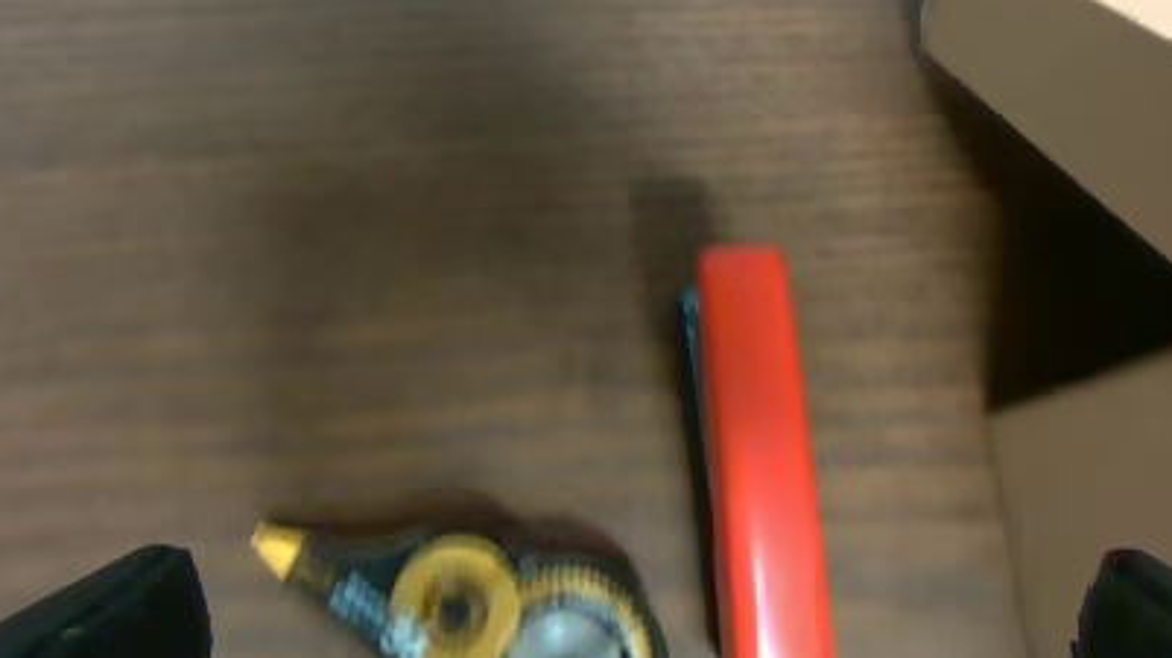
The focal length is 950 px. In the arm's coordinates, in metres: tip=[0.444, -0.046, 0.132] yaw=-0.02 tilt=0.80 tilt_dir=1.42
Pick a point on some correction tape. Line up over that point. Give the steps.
Correction tape: at (483, 636)
Going straight down, the gripper lands at: (554, 598)
Gap right in the image ~ -0.015 m
Gap up in the image ~ -0.007 m
Image right, in the arm's axes = (cos(yaw), sin(yaw)) = (cos(-0.02), sin(-0.02)) = (1.000, -0.020)
Image up, in the arm's axes = (-sin(yaw), cos(yaw)) = (0.020, 1.000)
Move = gap right * image right + gap up * image up = -0.015 * (1.000, -0.020) + (-0.007) * (0.020, 1.000) = (-0.015, -0.007) m
Target = tip + move = (0.444, -0.046) + (-0.015, -0.007) = (0.429, -0.053) m
Length of the move = sqrt((-0.015)**2 + (-0.007)**2) = 0.017 m
Already lined up (within 0.02 m)? 0.017 < 0.02, so yes
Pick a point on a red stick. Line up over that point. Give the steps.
Red stick: at (758, 481)
Going straight down, the gripper lands at: (554, 598)
Gap right in the image ~ 0.042 m
Gap up in the image ~ 0.025 m
Image right, in the arm's axes = (cos(yaw), sin(yaw)) = (cos(-0.02), sin(-0.02)) = (1.000, -0.020)
Image up, in the arm's axes = (-sin(yaw), cos(yaw)) = (0.020, 1.000)
Move = gap right * image right + gap up * image up = 0.042 * (1.000, -0.020) + 0.025 * (0.020, 1.000) = (0.043, 0.024) m
Target = tip + move = (0.444, -0.046) + (0.043, 0.024) = (0.487, -0.022) m
Length of the move = sqrt(0.043**2 + 0.024**2) = 0.049 m
Already lined up (within 0.02 m)? 0.049 >= 0.02, so no
